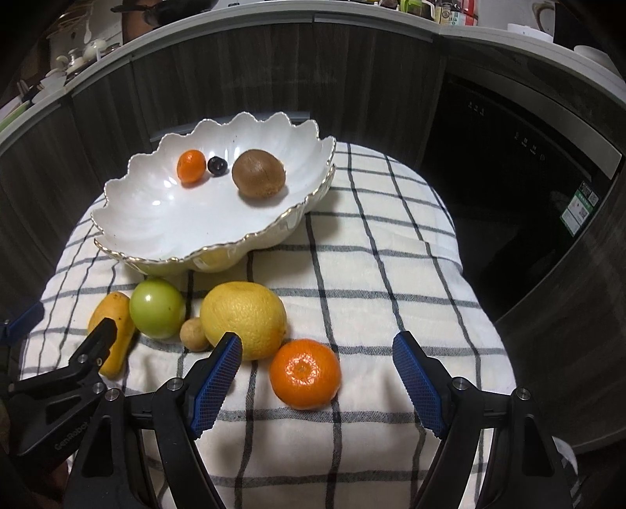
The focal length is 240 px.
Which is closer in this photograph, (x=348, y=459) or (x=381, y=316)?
(x=348, y=459)

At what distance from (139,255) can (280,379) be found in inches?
7.29

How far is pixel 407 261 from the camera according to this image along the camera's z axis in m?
0.229

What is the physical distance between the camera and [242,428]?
13.5cm

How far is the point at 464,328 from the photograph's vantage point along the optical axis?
0.183 m

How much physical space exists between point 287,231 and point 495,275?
0.510m

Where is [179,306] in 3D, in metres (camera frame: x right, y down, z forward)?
(-0.106, 0.029, 0.164)

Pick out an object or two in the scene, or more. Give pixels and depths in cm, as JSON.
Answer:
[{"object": "lemon", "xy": [243, 318], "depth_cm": 13.7}, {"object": "dark appliance", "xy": [509, 165], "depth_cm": 34.8}, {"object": "white scalloped bowl", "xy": [164, 219], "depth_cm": 25.3}, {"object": "orange", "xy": [306, 373], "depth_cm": 13.3}, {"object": "checked cloth", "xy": [384, 275], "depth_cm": 21.9}]

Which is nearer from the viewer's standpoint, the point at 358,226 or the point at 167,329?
the point at 167,329

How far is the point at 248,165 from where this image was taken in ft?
0.778

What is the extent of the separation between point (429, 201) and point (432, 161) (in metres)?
0.533

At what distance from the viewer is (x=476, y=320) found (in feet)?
0.620

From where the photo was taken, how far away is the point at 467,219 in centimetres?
54.9

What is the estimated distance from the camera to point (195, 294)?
20.1cm

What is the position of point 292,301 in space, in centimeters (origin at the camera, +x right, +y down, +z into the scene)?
(-2.0, 2.7, 20.1)

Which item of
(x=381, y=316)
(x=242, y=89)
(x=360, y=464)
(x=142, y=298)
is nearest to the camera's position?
(x=360, y=464)

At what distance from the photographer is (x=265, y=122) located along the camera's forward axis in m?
0.302

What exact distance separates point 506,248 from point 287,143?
48.1cm
